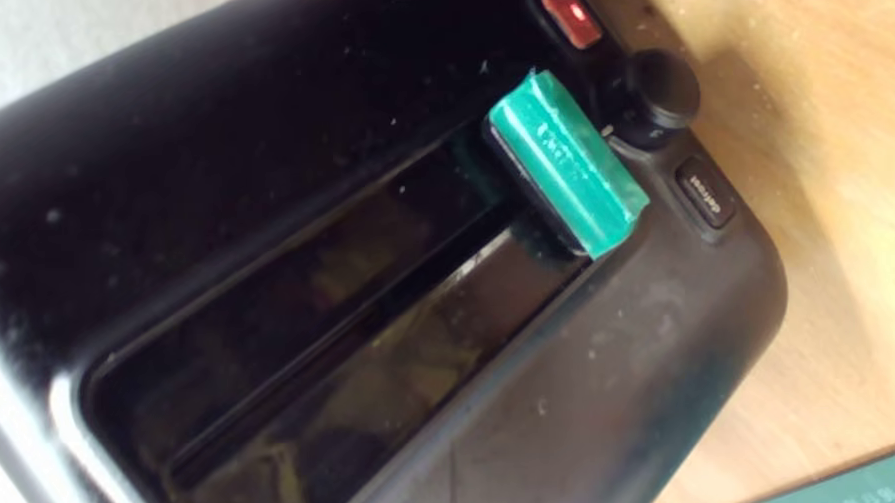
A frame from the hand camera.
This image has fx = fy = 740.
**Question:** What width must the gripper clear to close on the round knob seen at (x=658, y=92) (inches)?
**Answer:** 1.4 inches, roughly.

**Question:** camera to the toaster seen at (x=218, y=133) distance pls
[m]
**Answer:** 0.205 metres or so.

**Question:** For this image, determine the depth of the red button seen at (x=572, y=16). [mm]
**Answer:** 290 millimetres or so.

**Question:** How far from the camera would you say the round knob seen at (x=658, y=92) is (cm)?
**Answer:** 27.5 centimetres.

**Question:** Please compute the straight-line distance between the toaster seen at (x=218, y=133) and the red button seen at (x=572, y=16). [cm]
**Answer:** Around 14.2 centimetres, point to point.

